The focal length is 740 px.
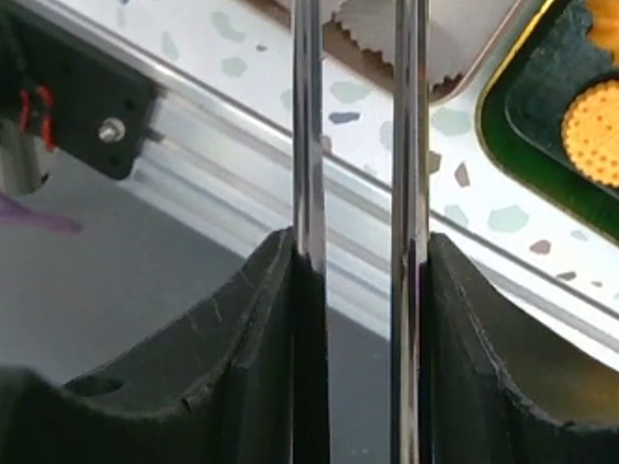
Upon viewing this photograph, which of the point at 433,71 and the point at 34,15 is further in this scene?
the point at 34,15

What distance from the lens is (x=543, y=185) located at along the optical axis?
1.047 feet

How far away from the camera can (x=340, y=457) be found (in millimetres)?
497

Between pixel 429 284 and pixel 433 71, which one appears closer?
pixel 429 284

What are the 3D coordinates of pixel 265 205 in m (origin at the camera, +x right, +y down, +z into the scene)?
(-0.024, -0.015, 0.409)

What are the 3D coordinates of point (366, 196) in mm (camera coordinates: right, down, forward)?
(30, -19, 382)

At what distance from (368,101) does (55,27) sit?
0.576 feet

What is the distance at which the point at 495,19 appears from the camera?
282mm

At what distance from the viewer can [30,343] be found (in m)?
0.56

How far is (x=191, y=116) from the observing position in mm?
396

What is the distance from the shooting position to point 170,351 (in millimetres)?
89

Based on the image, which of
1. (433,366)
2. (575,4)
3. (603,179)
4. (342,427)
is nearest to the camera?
(433,366)

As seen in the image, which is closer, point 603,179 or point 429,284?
point 429,284

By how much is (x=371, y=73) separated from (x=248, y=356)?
0.22 m

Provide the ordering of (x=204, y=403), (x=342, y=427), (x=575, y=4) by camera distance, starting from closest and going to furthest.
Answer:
(x=204, y=403) < (x=575, y=4) < (x=342, y=427)

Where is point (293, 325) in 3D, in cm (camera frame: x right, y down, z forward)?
(-0.2, 1.4, 11.7)

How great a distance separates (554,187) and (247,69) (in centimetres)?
16.1

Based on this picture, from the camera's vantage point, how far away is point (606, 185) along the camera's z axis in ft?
1.07

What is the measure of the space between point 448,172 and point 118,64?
7.16 inches

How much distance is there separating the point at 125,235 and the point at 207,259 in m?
0.06

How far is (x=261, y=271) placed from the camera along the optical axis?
4.74 inches

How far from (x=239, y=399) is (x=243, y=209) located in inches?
13.61

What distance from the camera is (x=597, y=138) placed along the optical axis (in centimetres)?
30.1
